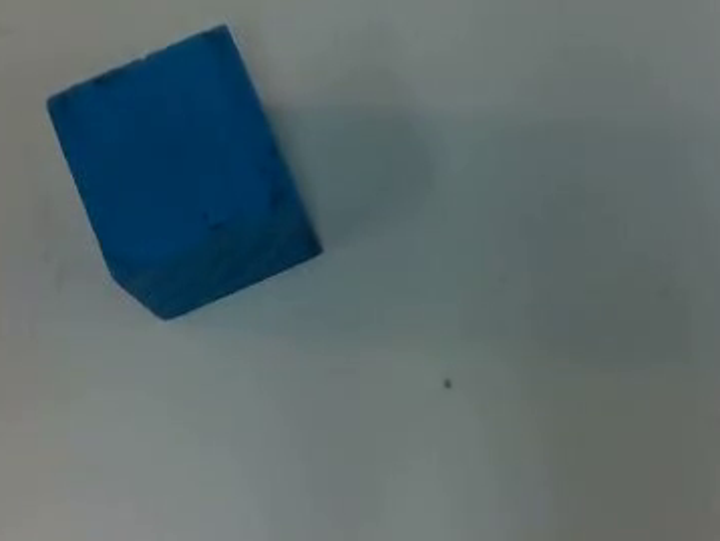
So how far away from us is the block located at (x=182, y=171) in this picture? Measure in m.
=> 0.30 m
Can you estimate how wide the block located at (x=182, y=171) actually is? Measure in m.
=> 0.05 m
